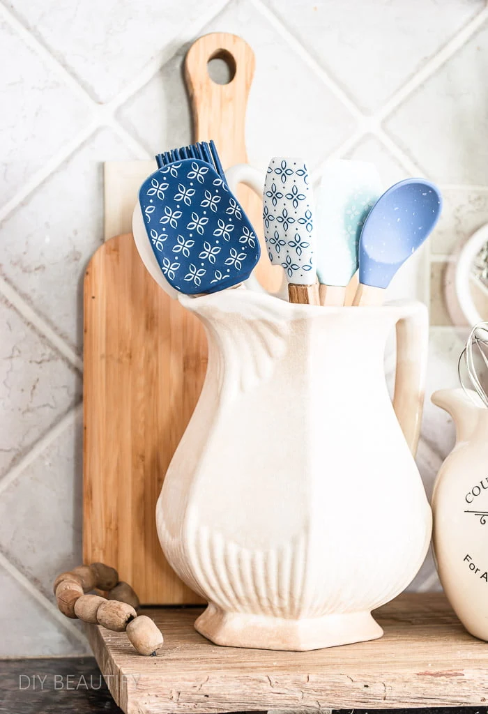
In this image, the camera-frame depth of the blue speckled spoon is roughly 0.816 metres.
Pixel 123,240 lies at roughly 0.948 metres from the camera.
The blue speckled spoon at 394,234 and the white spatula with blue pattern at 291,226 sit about 0.085 metres from each other.
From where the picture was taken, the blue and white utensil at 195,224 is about 0.801 metres away.
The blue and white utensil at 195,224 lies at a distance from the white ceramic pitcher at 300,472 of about 0.195 metres.
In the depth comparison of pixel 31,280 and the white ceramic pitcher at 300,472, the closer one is the white ceramic pitcher at 300,472.
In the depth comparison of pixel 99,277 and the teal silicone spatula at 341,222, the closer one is the teal silicone spatula at 341,222.
